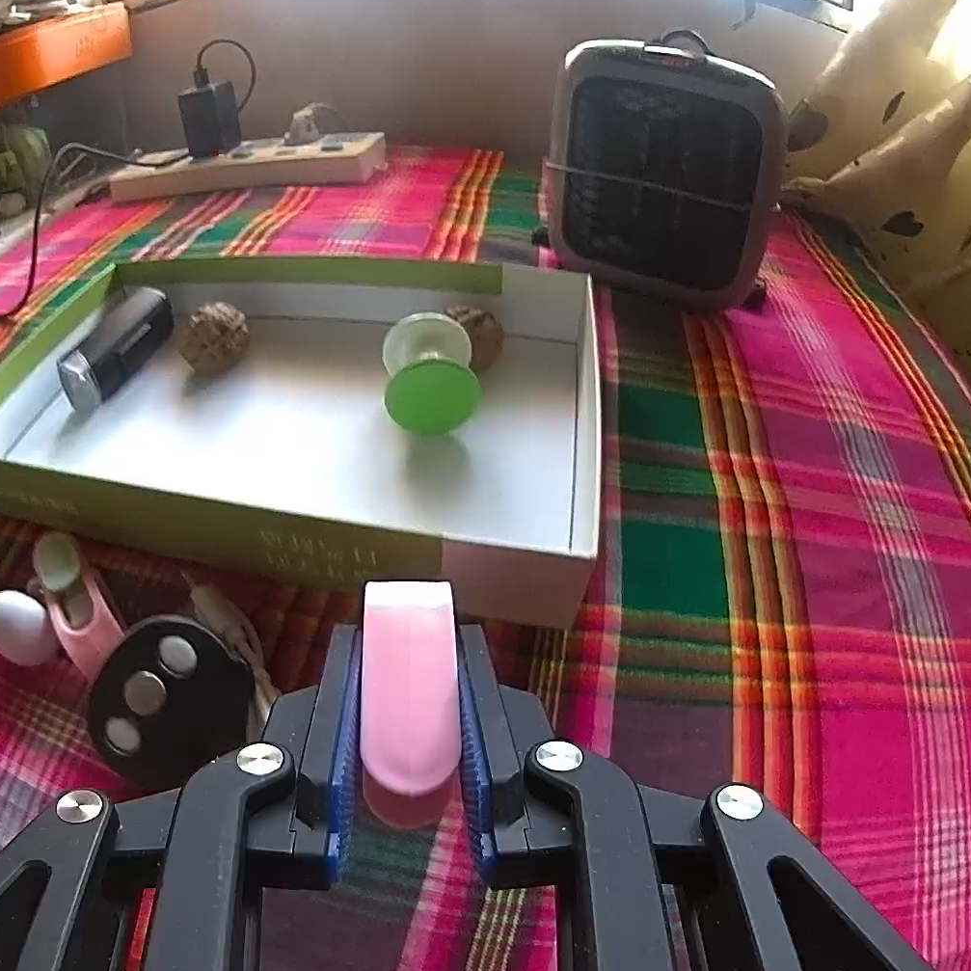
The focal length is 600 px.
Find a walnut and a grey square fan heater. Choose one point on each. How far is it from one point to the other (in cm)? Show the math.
Walnut: at (213, 345), depth ≈ 23.7 cm
Grey square fan heater: at (669, 141), depth ≈ 21.7 cm
Offset across the image ≈ 22.5 cm
Depth offset = 23.7 - 21.7 = 2.0 cm
Straight-line distance = √(offset across the image² + depth offset²) = √(22.5² + 2.0²) = 22.6 cm
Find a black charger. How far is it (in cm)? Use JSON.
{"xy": [208, 106], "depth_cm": 41.1}
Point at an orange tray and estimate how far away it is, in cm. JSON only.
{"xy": [10, 67], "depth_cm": 38.3}
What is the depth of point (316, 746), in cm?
8.2
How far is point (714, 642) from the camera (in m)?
0.155
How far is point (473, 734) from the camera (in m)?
0.087
